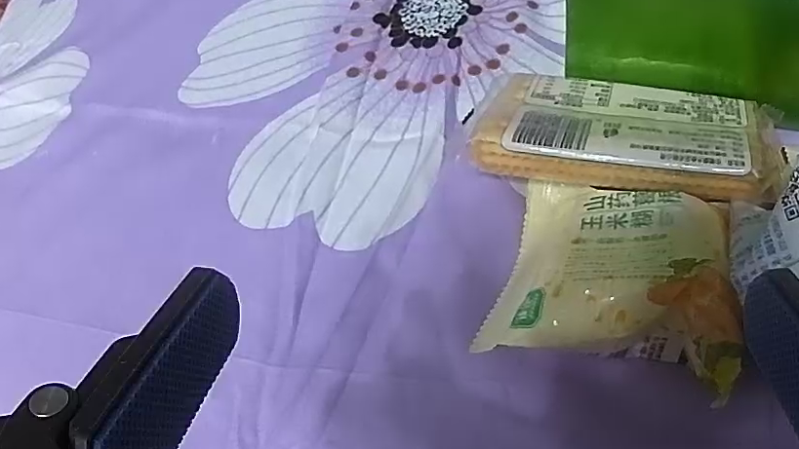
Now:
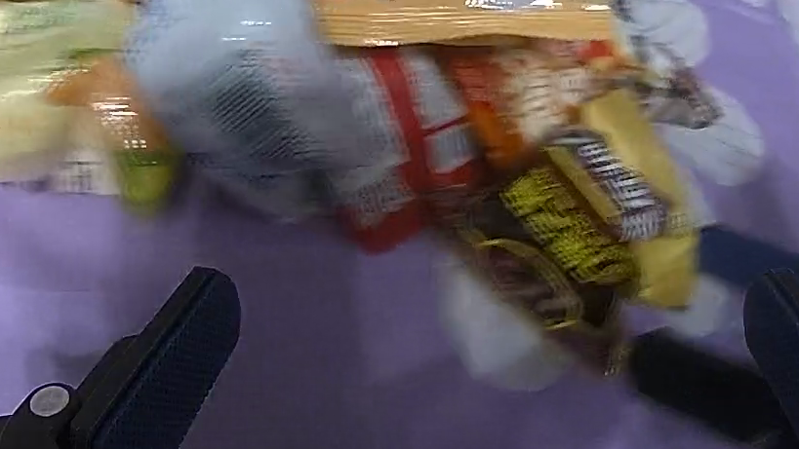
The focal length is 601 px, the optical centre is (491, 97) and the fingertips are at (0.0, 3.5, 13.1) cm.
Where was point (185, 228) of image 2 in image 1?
[754, 405]
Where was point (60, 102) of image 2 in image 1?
[659, 302]
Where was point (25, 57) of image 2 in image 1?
[619, 255]
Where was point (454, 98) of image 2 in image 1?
out of view
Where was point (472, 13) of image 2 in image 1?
out of view
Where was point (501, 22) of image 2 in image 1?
out of view
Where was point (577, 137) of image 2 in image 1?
out of view
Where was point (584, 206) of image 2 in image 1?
out of view
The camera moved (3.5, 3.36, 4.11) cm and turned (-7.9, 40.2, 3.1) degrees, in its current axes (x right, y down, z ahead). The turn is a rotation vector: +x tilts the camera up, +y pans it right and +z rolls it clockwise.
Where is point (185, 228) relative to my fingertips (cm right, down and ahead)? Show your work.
Match in image 1: (754, 405)
Lens distortion: too large to triangulate
Depth ≈ 14.2 cm
Right of the camera ≈ -8.1 cm
Down from the camera ≈ 3.5 cm
From the fingertips = (right, down, depth) - fingertips = (-8.1, 3.5, 14.2) - (0.0, 3.5, 13.1) = (-8.1, 0.0, 1.1) cm
Is that point where the fingertips would close? no
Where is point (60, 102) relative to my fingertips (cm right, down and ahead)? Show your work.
Match in image 1: (659, 302)
Lens distortion: too large to triangulate
Depth ≈ 11.4 cm
Right of the camera ≈ -10.1 cm
Down from the camera ≈ 0.1 cm
From the fingertips = (right, down, depth) - fingertips = (-10.1, 0.1, 11.4) - (0.0, 3.5, 13.1) = (-10.1, -3.4, -1.7) cm
Is that point where the fingertips would close? no
